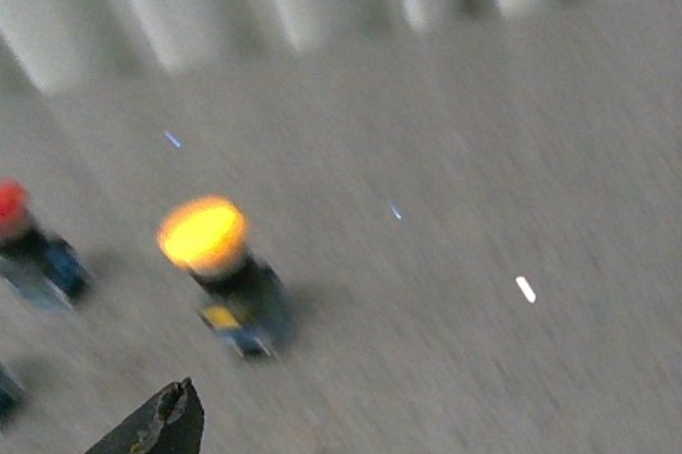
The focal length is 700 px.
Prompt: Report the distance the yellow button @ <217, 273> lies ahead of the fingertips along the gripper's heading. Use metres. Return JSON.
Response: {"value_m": 0.193}

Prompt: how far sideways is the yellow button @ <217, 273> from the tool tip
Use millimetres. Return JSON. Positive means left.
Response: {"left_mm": 94}

